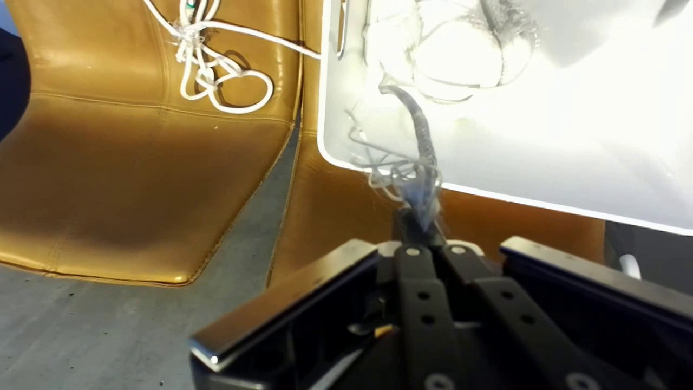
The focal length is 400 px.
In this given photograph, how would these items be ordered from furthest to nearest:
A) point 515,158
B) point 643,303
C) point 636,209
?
point 515,158, point 636,209, point 643,303

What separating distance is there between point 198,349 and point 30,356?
529 mm

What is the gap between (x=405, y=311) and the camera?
0.295 feet

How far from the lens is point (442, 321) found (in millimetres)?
87

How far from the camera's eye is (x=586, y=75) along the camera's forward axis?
454 mm

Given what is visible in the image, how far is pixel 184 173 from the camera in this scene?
50.1cm

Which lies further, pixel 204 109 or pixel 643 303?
pixel 204 109

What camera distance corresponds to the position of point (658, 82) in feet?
1.443

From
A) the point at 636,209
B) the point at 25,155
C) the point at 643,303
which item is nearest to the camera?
the point at 643,303

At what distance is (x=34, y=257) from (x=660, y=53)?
0.705 m

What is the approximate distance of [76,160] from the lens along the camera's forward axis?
1.715ft

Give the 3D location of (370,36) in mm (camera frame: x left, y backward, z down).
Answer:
(-30, -473, -189)

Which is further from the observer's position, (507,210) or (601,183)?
(507,210)

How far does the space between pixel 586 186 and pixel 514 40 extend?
0.581ft

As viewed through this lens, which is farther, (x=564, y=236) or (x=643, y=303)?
(x=564, y=236)

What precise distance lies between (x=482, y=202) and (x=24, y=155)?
0.599 metres

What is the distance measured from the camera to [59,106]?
0.584 m

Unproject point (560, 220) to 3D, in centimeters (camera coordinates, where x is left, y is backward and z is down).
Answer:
(-26.1, -48.2, 3.1)

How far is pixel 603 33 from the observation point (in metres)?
0.426

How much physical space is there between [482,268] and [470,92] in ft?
1.354

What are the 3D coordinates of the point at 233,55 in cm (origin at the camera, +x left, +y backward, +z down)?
(15.0, -53.2, -18.7)

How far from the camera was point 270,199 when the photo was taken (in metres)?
0.711

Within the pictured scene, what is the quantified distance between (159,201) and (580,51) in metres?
0.507
